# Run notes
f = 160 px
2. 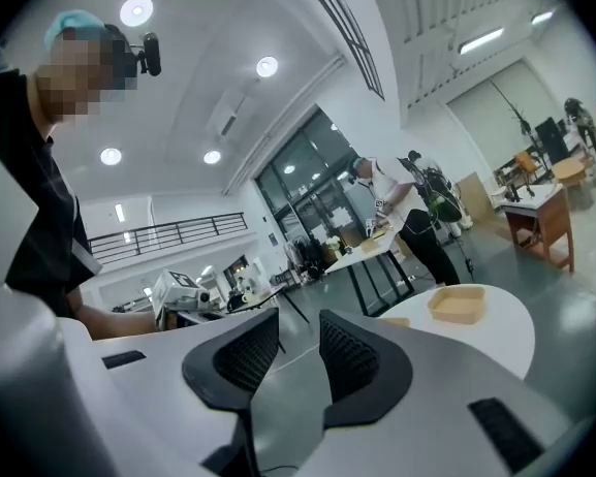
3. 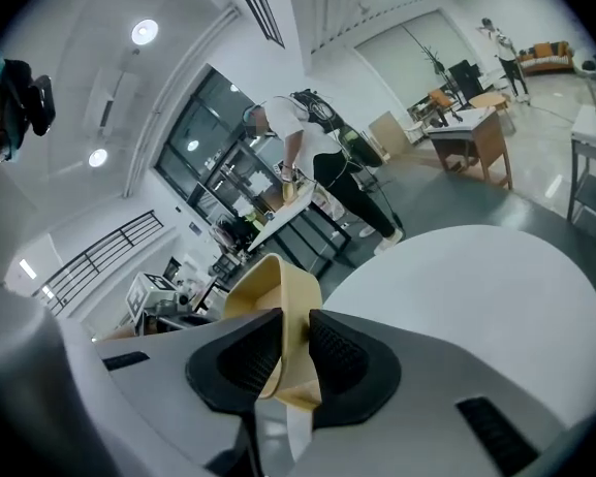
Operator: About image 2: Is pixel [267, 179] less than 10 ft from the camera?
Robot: nope
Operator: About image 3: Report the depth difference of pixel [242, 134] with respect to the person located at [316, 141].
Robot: about 7.5 ft
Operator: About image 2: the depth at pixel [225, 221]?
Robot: about 17.6 ft
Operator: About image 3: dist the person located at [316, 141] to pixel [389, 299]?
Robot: about 3.3 ft
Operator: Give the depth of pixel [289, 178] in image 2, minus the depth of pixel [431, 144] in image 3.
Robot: 9.2 ft
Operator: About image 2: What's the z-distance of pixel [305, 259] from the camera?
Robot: about 15.0 ft
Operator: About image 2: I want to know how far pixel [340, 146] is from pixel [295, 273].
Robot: about 13.4 ft
